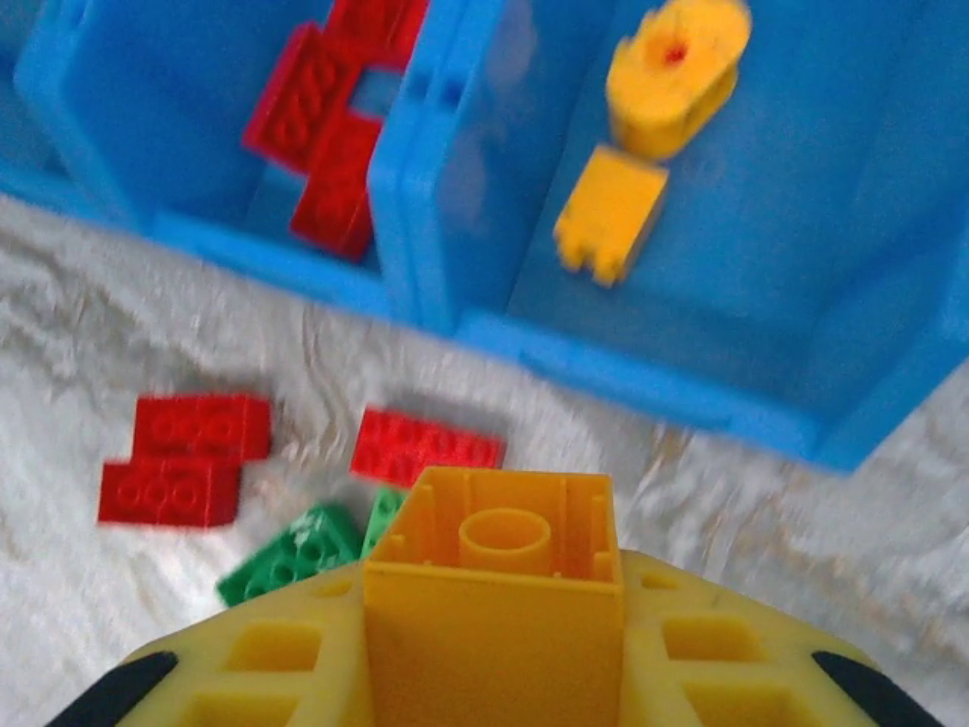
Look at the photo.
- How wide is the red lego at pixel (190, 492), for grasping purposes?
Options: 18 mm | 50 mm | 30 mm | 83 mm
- 30 mm
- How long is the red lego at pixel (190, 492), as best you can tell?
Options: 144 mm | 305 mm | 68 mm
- 68 mm
